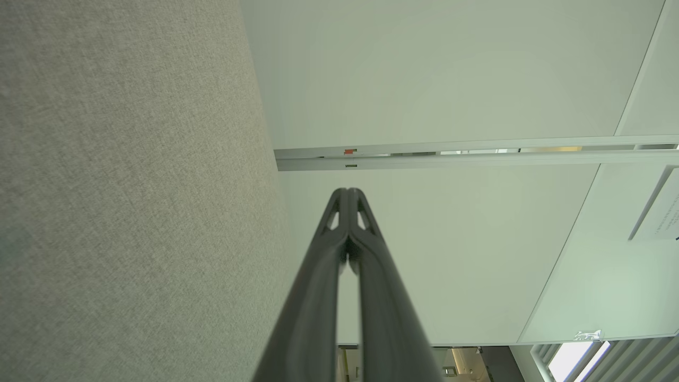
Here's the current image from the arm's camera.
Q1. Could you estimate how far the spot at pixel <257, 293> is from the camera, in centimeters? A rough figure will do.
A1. 33

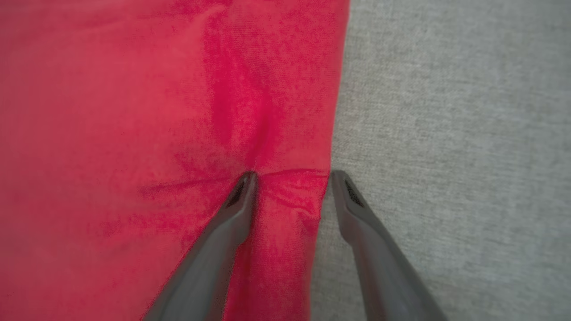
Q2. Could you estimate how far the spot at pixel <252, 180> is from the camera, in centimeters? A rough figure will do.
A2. 11

